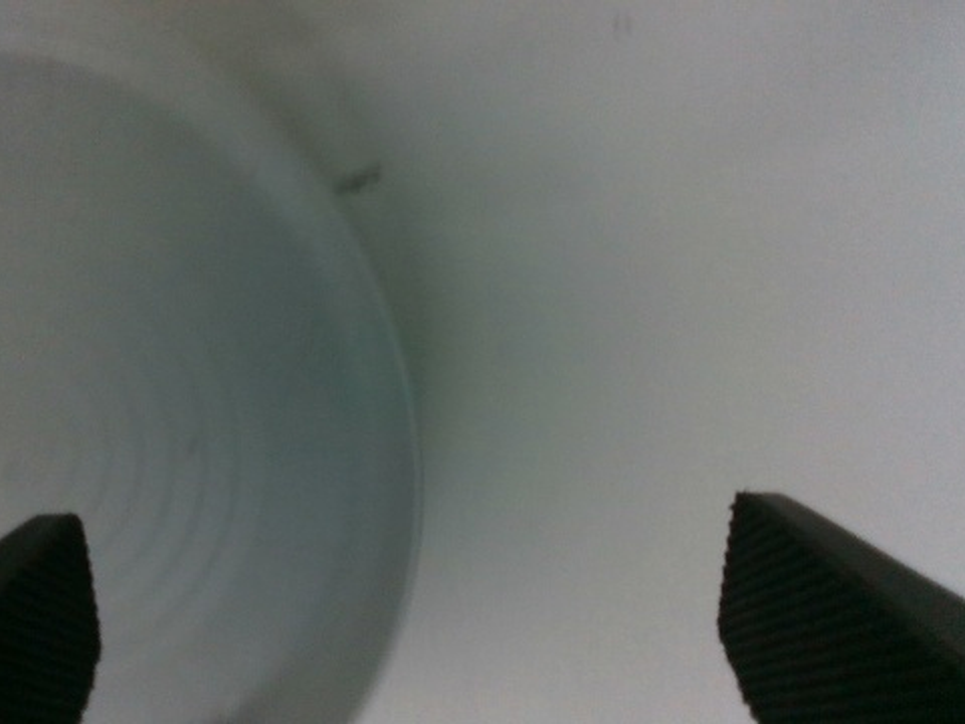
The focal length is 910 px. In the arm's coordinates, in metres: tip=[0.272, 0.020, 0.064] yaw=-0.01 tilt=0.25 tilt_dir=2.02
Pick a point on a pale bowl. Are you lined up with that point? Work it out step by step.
Pale bowl: at (39, 403)
Where the gripper would land: (443, 484)
Offset right in the image ≈ -0.087 m
Offset up in the image ≈ 0.014 m
Image right, in the arm's axes = (cos(yaw), sin(yaw)) = (cos(-0.01), sin(-0.01)) = (1.000, -0.010)
Image up, in the arm's axes = (-sin(yaw), cos(yaw)) = (0.010, 1.000)
Move = offset right · image right + offset up · image up = -0.087 · (1.000, -0.010) + 0.014 · (0.010, 1.000) = (-0.087, 0.015) m
New position = tip + move = (0.272, 0.020) + (-0.087, 0.015) = (0.185, 0.035) m
Distance to move = √((-0.087)² + 0.015²) = 0.088 m
Lined up (within 0.02 m)? 0.088 ≥ 0.02, so no
